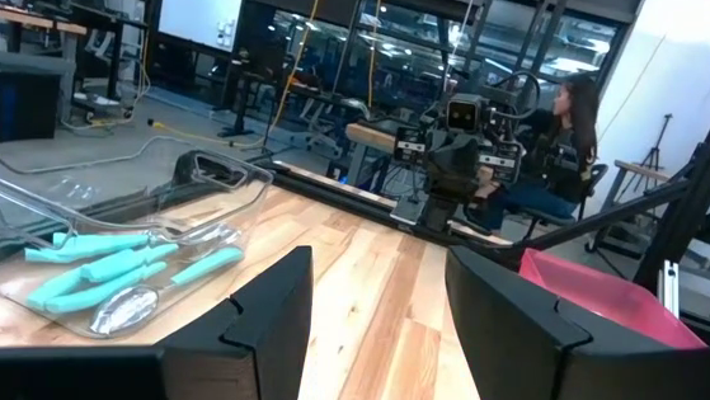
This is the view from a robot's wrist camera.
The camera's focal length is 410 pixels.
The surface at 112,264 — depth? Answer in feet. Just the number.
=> 1.2
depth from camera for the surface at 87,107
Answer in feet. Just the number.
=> 12.0
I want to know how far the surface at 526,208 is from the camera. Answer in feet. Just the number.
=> 7.9
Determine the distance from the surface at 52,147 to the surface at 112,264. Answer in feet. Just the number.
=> 10.5
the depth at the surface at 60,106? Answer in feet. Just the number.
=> 10.5
